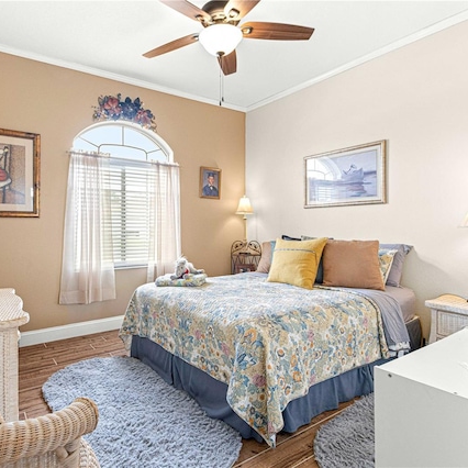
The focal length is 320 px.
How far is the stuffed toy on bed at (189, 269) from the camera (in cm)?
287.7
